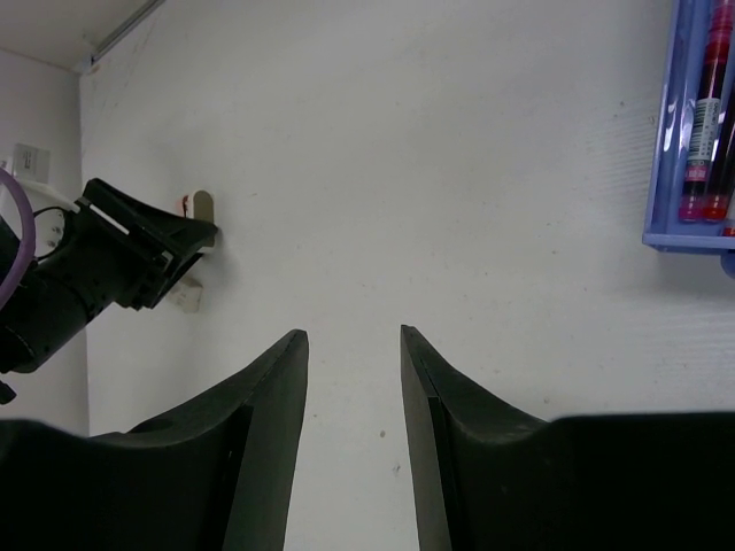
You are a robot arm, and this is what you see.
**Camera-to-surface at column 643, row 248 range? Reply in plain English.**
Seen from the camera, the surface at column 643, row 248 lies at a depth of 24.7cm.

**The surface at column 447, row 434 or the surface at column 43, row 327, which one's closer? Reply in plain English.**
Between the surface at column 43, row 327 and the surface at column 447, row 434, the one that comes first in depth is the surface at column 447, row 434.

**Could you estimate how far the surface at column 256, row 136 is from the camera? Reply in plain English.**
The photo places the surface at column 256, row 136 at a depth of 44.0cm.

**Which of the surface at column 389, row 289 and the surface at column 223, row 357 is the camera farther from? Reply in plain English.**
In this photo, of the surface at column 389, row 289 and the surface at column 223, row 357, the more distant one is the surface at column 223, row 357.

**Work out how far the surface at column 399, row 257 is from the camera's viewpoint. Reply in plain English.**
The camera depth at the surface at column 399, row 257 is 34.2cm.

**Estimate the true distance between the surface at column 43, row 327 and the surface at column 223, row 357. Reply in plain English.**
The estimated distance from the surface at column 223, row 357 to the surface at column 43, row 327 is 18.2cm.

